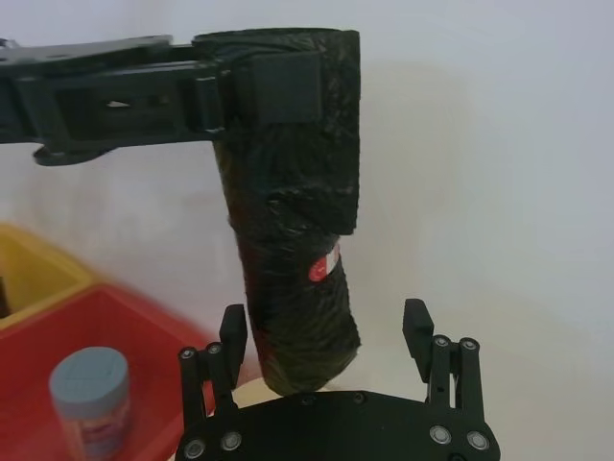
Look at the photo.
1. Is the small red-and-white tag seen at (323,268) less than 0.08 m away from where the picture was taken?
nope
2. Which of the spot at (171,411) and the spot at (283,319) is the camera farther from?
the spot at (171,411)
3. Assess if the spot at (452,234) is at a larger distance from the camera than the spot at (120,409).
nope
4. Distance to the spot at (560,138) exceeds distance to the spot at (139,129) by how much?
0.082 m
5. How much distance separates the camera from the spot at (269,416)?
0.107 m
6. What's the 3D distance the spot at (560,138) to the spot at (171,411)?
0.353 m
